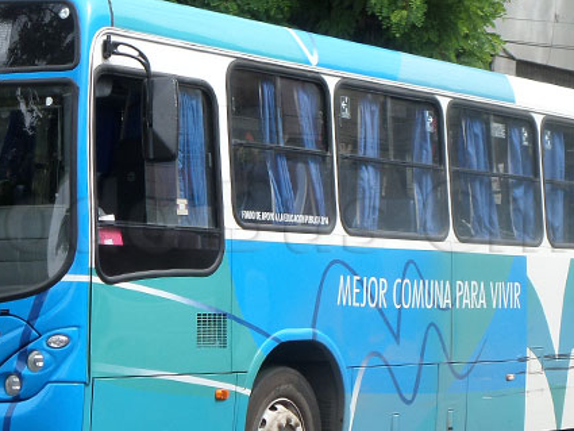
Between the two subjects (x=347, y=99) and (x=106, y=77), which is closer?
(x=106, y=77)

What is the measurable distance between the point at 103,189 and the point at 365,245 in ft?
8.31

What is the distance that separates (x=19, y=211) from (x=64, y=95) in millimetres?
656

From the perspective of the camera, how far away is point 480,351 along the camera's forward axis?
36.5 ft

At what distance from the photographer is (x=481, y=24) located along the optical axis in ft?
51.0

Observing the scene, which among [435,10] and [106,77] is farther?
[435,10]

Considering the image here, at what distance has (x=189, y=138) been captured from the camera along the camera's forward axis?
863 cm

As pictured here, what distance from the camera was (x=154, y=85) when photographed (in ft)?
26.3

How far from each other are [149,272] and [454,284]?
3.29 m

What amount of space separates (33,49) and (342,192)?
2573mm

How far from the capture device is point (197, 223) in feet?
28.2

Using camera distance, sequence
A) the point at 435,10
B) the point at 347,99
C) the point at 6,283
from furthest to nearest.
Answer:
the point at 435,10 > the point at 347,99 > the point at 6,283

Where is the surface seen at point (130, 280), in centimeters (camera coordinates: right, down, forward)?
(-84, 35, 807)

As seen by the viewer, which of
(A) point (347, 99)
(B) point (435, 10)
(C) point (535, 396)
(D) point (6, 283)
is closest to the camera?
(D) point (6, 283)

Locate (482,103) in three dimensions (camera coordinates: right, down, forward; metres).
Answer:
(1.47, -0.84, 11.39)

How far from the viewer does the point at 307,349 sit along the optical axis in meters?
9.64

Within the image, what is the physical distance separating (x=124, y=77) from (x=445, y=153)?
11.1 feet

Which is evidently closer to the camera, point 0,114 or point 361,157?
point 0,114

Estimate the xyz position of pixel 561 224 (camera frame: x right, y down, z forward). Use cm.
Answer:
(220, 8, 1221)

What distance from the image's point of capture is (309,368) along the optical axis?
977cm

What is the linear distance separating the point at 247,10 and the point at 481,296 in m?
4.88

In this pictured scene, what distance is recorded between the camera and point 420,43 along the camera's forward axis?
15.2m

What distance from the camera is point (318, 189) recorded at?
963 centimetres
